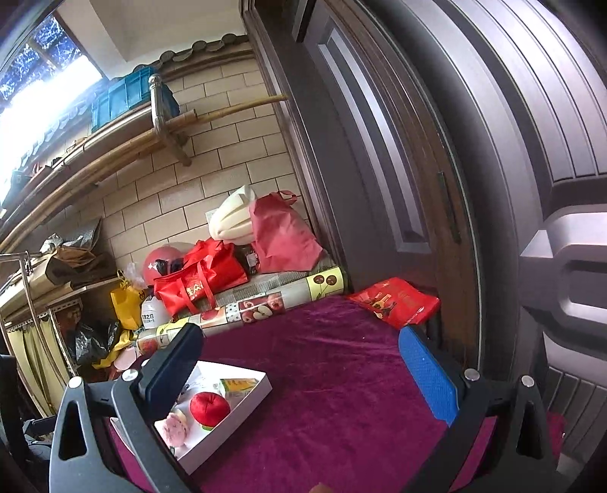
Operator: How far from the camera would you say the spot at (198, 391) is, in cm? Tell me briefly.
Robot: From the lens, the spot at (198, 391) is about 43.8 cm away.
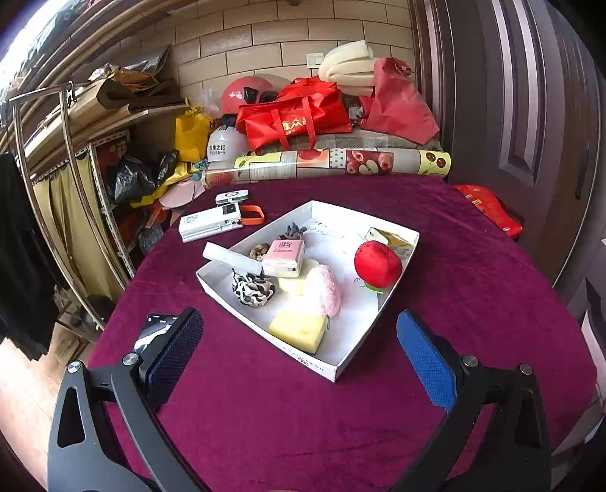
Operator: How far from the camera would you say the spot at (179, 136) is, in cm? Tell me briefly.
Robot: From the lens, the spot at (179, 136) is about 80.3 cm away.
